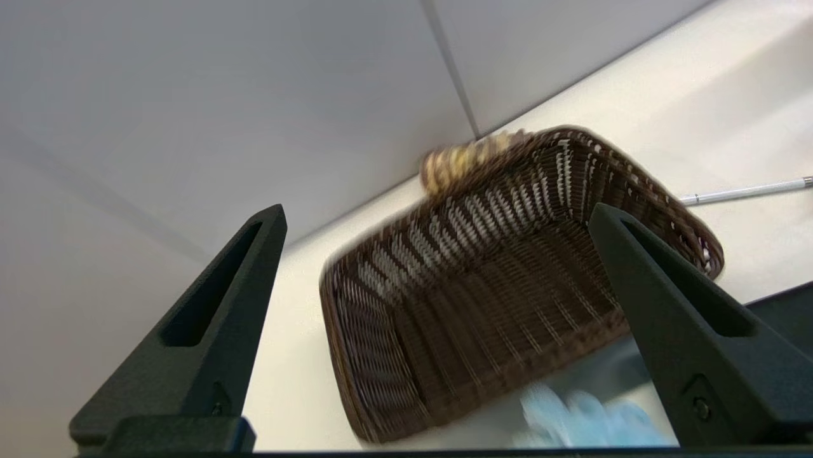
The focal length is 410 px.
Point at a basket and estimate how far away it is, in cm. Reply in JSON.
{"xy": [445, 220], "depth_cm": 42.7}
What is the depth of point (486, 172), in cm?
41.0
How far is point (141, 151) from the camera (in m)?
0.444
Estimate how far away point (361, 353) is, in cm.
36.7
